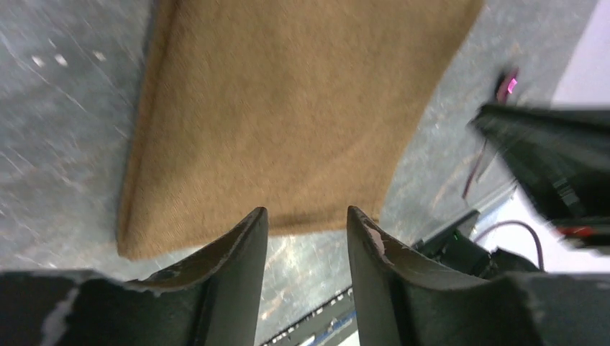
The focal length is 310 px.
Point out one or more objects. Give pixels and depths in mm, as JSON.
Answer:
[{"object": "napkin", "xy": [288, 108], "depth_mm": 206}]

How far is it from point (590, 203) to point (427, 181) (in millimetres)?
219

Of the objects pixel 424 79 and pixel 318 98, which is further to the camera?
pixel 424 79

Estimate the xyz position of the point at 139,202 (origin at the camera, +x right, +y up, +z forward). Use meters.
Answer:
(-0.093, -0.016, 0.169)

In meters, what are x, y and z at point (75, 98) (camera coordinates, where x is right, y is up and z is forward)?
(-0.102, 0.033, 0.133)

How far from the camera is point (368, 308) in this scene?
90 millimetres

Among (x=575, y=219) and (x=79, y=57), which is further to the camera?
(x=575, y=219)

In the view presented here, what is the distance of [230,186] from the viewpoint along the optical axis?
0.205 metres

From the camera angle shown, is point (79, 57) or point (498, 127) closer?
point (79, 57)

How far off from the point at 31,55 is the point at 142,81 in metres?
0.039

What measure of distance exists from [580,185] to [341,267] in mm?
237

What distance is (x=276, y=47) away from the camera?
18.0 cm

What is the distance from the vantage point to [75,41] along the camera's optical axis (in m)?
0.125

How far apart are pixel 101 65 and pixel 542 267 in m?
0.888

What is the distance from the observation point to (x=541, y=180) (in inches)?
7.40

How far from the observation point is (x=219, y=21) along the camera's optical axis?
6.06 inches

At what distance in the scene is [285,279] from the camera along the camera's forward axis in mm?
296

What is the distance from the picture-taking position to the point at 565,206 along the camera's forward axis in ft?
0.603
